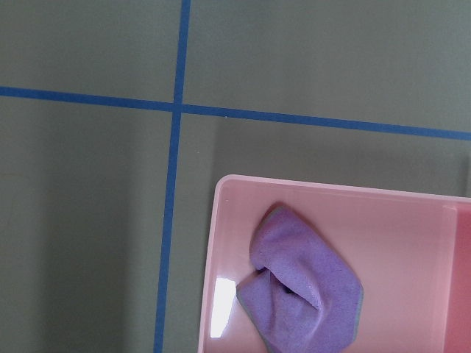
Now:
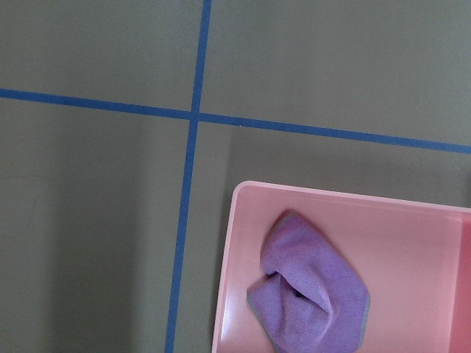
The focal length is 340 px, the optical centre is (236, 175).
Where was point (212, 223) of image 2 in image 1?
[198, 219]
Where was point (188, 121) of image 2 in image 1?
[170, 113]
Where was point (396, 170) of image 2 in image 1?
[388, 159]
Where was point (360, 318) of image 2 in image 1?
[353, 311]
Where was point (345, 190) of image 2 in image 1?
[336, 180]
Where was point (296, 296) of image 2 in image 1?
[286, 292]
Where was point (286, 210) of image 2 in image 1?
[275, 203]
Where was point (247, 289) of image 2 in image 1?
[237, 285]
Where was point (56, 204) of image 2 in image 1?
[35, 202]
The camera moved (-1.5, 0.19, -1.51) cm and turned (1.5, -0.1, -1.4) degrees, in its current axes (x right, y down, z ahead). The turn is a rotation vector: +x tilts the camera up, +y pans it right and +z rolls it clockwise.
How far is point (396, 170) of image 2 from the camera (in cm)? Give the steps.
Same point in image 1: (388, 159)
Lens distortion: small
With the camera's turn undone = (388, 159) rotated by (-1.5, 0.1, 1.4) degrees = (389, 172)
Shift in x = 389 - 396 = -7 px, too small to triangulate
Depth by eye ≈ 43.1 cm
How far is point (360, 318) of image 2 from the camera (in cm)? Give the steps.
Same point in image 1: (353, 311)
Lens distortion: small
With the camera's turn undone = (353, 311) rotated by (-1.5, 0.1, 1.4) degrees = (351, 324)
Shift in x = 351 - 360 = -9 px, too small to triangulate
Depth by eye ≈ 40.8 cm
